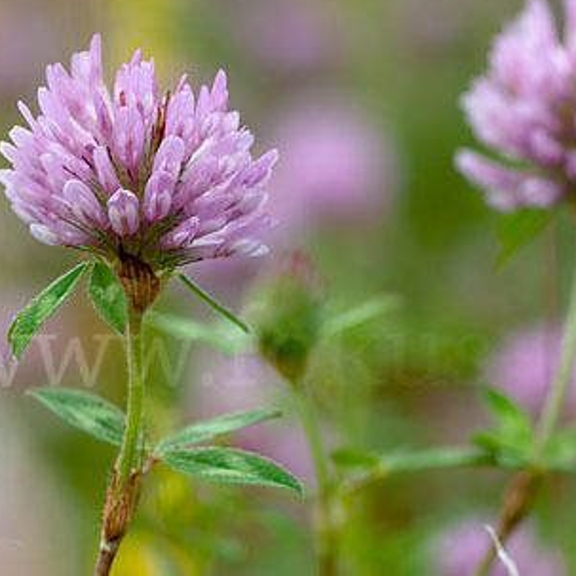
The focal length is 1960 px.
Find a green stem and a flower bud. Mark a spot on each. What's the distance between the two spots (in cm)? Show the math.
Green stem: at (569, 343), depth ~ 20.1 cm
Flower bud: at (289, 316), depth ~ 20.5 cm
Gap in the image plane ~ 2.9 cm
Depth gap = 20.5 - 20.1 = 0.4 cm
Distance = sqrt(gap in the image plane**2 + depth gap**2) = sqrt(2.9**2 + 0.4**2) = 2.9 cm
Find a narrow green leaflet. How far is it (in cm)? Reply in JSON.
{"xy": [230, 466], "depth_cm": 17.3}
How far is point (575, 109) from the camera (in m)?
0.209
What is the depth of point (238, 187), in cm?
17.0
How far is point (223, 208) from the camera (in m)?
0.170
